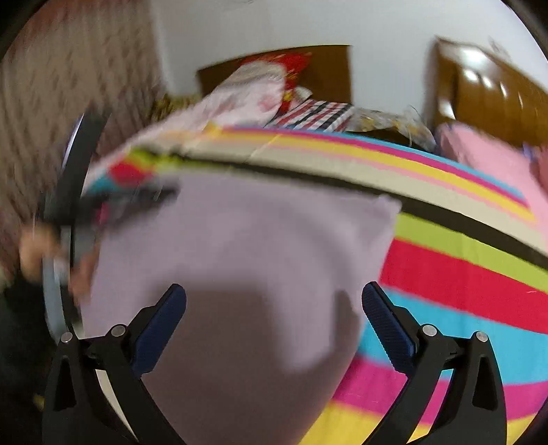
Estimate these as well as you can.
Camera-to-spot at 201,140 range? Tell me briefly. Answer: 48.9 centimeters or so.
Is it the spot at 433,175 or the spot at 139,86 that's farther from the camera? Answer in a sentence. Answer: The more distant is the spot at 139,86.
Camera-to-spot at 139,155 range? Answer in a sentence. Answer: The camera is 48.3 centimeters from the spot at 139,155.
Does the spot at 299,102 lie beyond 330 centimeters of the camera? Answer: no
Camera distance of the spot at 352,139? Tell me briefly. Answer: Roughly 41.1 centimeters.
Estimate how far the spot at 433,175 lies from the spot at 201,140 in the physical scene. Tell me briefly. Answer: 51.5 centimeters or so.
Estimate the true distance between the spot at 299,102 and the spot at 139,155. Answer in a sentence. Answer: They're about 119.1 centimeters apart.
